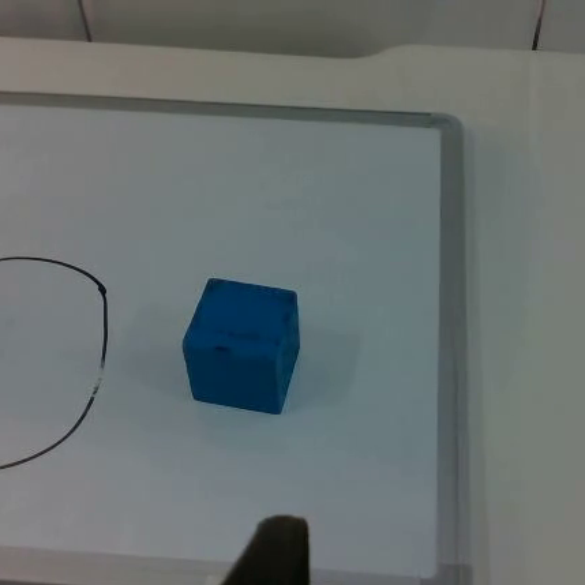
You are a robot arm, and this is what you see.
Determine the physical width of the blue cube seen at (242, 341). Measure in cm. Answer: Best guess: 6.4 cm.
